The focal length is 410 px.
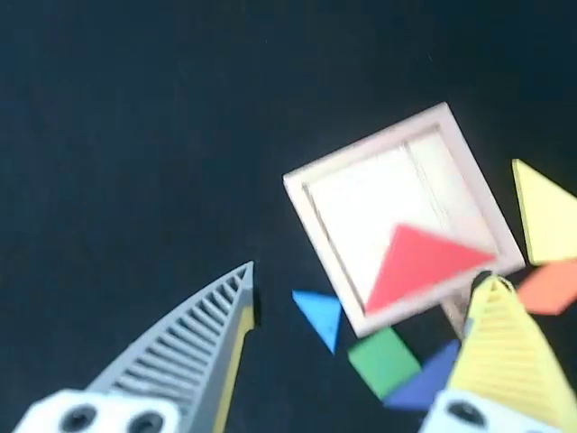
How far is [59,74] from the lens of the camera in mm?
306

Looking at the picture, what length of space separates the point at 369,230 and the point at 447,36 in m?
0.141

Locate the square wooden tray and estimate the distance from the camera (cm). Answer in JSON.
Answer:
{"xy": [356, 195], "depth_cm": 28.3}

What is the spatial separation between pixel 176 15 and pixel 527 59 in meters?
0.245

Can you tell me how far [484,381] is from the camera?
0.083 meters

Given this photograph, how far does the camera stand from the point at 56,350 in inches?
11.98

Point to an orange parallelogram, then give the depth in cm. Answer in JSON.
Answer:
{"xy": [551, 290], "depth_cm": 27.4}

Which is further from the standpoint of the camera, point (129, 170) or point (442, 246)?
point (129, 170)

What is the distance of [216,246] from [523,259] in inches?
8.13

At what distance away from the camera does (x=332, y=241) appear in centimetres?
28.5

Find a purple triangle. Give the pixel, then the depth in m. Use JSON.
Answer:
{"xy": [427, 380], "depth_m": 0.276}

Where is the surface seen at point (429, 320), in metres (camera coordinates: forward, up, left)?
(0.281, -0.075, -0.103)

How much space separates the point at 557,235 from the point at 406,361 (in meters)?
0.131

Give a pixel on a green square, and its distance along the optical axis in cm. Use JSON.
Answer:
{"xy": [383, 360], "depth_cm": 27.5}

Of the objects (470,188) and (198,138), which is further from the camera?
(198,138)

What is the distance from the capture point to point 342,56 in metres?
0.286

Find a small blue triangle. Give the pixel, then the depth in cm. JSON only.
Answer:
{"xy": [320, 316], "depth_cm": 28.1}

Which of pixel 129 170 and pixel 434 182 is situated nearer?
pixel 434 182

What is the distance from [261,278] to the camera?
0.953 feet

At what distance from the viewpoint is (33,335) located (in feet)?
1.004

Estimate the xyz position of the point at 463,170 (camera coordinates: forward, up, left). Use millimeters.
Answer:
(275, 28, -123)

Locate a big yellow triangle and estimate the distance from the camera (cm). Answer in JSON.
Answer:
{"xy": [544, 212], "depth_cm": 27.5}

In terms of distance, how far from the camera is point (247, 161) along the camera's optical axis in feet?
0.957
